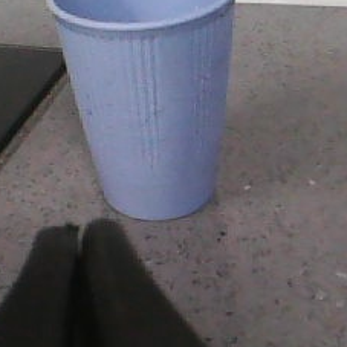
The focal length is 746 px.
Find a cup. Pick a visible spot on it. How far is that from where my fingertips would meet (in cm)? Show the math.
Where the fingertips would meet: at (89, 279), depth ≈ 11.7 cm
Cup: at (149, 85), depth ≈ 29.5 cm
Ahead = object depth - fingertip depth = 29.5 - 11.7 = 17.8 cm
Right of the fingertips ≈ 2.5 cm
Down from the fingertips ≈ -2.8 cm
Distance = √(ahead² + right² + down²) = √(17.8² + 2.5² + (-2.8)²) = 18.2 cm
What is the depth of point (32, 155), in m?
0.410
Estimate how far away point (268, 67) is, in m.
0.462
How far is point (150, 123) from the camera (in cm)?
30.7
